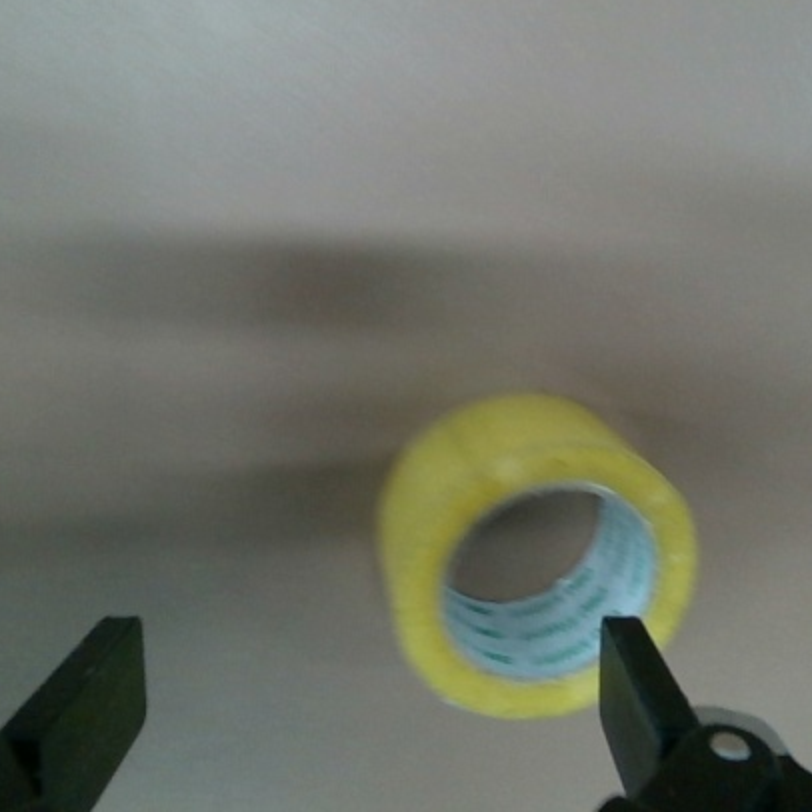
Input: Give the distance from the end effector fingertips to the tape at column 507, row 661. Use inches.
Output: Estimated at 5.7 inches.
